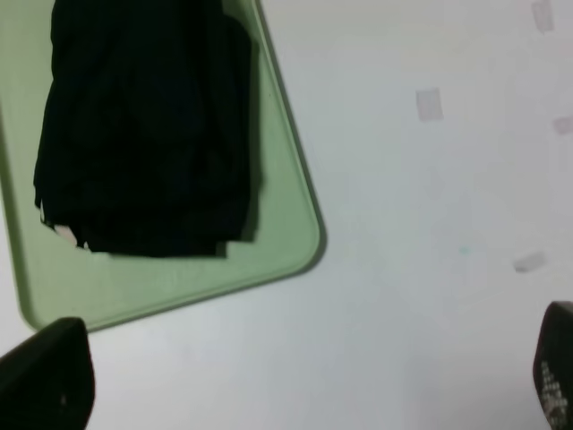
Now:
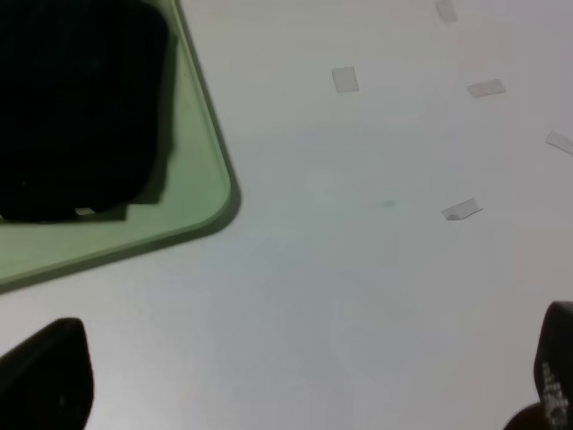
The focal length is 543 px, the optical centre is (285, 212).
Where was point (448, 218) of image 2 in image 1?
[516, 269]
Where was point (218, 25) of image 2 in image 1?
[298, 25]
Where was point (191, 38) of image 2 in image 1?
[271, 43]
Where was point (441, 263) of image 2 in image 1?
[506, 315]
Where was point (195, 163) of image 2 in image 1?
[284, 200]
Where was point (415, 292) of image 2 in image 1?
[481, 341]
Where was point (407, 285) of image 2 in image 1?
[474, 334]
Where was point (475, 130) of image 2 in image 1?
[555, 172]
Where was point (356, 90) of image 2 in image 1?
[440, 117]
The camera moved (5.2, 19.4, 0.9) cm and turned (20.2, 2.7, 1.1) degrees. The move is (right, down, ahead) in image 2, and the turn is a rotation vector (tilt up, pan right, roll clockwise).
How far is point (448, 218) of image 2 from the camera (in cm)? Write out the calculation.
Match in image 1: (516, 269)
Lens distortion: small
Without the rotation = (516, 269) rotated by (-20.2, -2.7, -1.1) degrees = (512, 471)
Parallax in y = 471 - 218 = 253 px
Pixels from centre = 471 - 212 = 259 px
Depth = (focal length * move down - pixels from centre * move ahead) / parallax = (543 * 19.4 - 259 * 0.9) / 253 = (10534.2 - 233.1) / 253 = 10301.1 / 253 = 40.7 cm
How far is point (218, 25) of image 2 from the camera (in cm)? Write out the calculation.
Match in image 1: (298, 25)
Lens distortion: small
Without the rotation = (298, 25) rotated by (-20.2, -2.7, -1.1) degrees = (271, 223)
Parallax in y = 223 - 25 = 198 px
Pixels from centre = 223 - 212 = 11 px
Depth = (focal length * move down - pixels from centre * move ahead) / parallax = (543 * 19.4 - 11 * 0.9) / 198 = (10534.2 - 9.9) / 198 = 10524.3 / 198 = 53.2 cm
